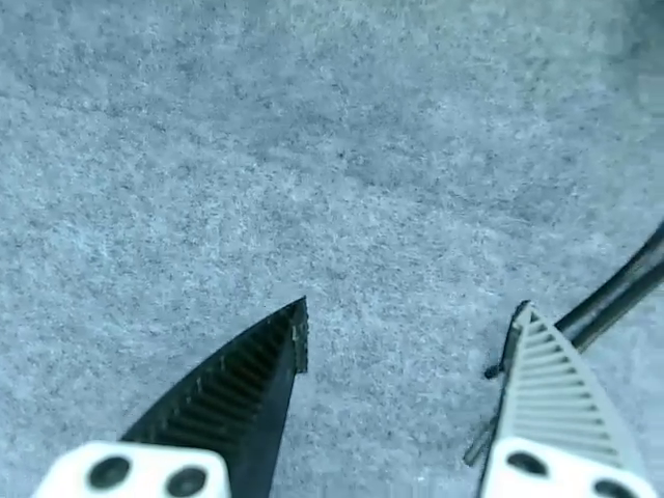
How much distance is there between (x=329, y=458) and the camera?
18.2 centimetres

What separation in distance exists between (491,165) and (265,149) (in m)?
0.075

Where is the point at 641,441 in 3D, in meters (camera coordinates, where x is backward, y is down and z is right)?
(-0.165, 0.067, 0.109)

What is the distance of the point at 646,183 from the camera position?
0.146 meters

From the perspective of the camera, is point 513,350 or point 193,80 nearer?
point 513,350

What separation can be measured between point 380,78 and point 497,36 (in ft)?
0.121

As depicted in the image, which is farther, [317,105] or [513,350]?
[317,105]

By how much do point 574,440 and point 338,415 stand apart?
10.9cm

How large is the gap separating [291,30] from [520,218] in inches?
3.77

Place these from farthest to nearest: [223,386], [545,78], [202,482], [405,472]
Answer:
[405,472] → [545,78] → [223,386] → [202,482]

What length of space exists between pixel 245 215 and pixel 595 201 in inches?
4.54

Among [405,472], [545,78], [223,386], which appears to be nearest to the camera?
[223,386]

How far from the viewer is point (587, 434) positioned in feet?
0.267

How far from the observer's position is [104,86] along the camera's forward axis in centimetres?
16.2

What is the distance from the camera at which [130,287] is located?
17.7 cm

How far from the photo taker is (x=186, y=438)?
0.081 metres

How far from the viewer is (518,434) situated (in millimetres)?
82

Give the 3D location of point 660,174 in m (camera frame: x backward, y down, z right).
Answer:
(-0.145, -0.023, 0.102)

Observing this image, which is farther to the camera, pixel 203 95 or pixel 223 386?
pixel 203 95

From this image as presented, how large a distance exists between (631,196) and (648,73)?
1.46 inches

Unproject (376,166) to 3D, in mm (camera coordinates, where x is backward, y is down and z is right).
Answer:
(-156, -28, 15)

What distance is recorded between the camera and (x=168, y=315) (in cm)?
17.8

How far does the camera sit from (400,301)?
0.165m
